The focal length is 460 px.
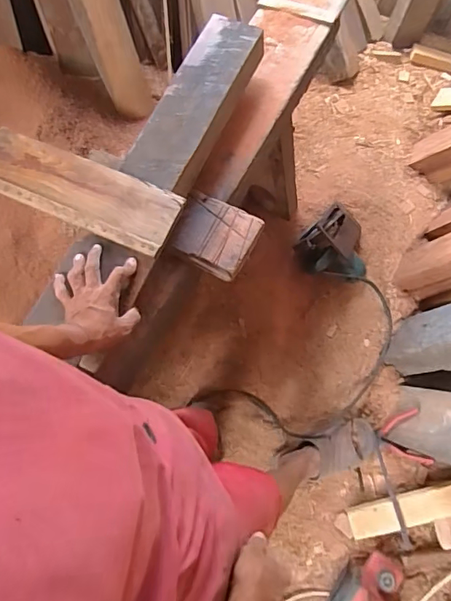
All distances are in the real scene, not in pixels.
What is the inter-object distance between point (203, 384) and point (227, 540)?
2.499ft

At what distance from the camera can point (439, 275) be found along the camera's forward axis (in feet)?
3.98

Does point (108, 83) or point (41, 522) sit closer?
point (41, 522)

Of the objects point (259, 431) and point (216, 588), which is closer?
point (216, 588)

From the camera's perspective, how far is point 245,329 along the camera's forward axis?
1.42 meters

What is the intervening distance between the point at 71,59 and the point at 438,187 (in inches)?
46.19

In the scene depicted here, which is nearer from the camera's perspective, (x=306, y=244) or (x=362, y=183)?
(x=306, y=244)

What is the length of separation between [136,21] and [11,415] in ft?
3.85

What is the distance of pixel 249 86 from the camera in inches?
36.48

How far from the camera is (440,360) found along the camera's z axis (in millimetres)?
1124

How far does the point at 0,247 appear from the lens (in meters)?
0.94

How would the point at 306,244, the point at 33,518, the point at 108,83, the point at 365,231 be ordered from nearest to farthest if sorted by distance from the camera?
the point at 33,518
the point at 108,83
the point at 306,244
the point at 365,231

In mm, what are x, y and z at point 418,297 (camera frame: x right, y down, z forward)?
(567, -23, 1353)

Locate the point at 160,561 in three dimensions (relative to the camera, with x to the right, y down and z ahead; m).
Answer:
(-0.053, 0.212, 0.439)

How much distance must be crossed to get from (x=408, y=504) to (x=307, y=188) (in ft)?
2.98

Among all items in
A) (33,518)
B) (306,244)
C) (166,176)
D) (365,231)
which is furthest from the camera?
(365,231)

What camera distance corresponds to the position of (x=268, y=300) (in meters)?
1.46

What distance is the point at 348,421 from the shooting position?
1288mm

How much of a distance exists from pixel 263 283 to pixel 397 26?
3.531 ft

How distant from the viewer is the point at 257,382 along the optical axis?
137.6 centimetres

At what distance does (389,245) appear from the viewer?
143.7 cm

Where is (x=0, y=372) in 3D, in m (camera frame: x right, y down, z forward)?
(-0.150, 0.044, 0.331)

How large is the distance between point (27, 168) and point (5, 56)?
37.7 centimetres
